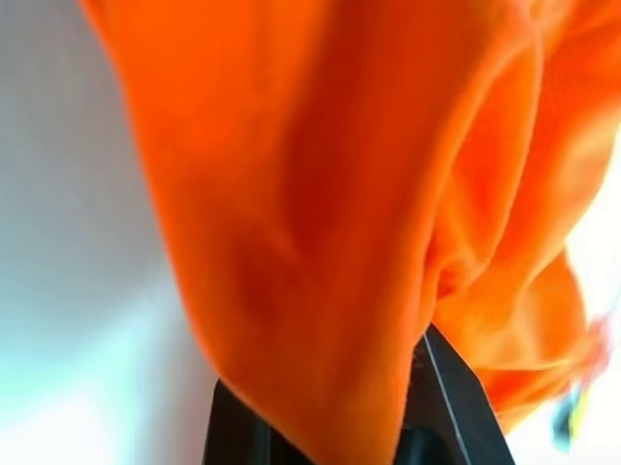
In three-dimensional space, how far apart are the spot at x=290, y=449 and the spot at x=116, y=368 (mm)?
51

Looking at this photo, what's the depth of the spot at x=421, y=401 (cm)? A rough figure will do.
6

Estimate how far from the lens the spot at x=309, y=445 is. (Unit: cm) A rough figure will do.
6

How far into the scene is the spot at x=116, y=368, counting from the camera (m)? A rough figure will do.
0.10

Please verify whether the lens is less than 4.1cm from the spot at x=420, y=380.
No

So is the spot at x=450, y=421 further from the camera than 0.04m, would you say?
Yes

